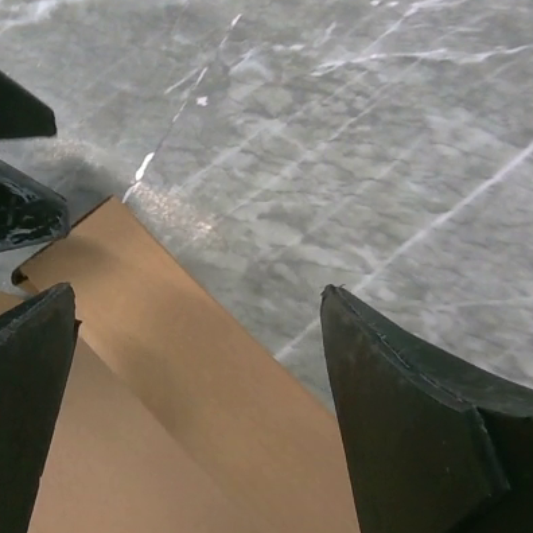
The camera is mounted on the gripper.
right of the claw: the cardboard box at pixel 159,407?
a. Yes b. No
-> b
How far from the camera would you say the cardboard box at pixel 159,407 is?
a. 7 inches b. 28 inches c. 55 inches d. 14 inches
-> a
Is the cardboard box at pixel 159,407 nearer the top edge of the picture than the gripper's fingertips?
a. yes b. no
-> b
